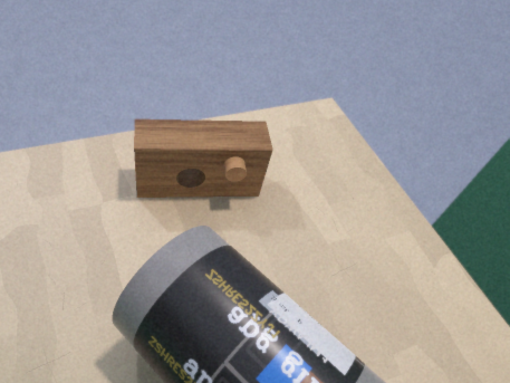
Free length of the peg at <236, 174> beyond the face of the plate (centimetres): 0.9
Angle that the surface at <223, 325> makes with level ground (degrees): 16
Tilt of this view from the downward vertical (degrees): 41
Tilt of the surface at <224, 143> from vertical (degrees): 89
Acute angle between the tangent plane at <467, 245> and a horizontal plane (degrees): 90
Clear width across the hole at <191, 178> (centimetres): 1.8
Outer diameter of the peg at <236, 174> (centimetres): 1.3
